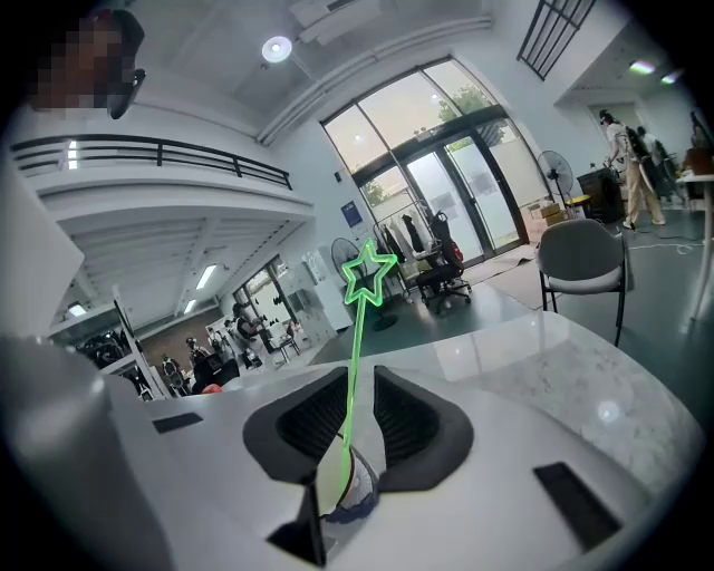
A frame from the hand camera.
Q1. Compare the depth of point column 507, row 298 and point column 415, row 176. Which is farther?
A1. point column 415, row 176

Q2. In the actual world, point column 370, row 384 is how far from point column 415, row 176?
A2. 3.59 m

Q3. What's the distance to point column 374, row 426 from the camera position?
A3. 0.21 m

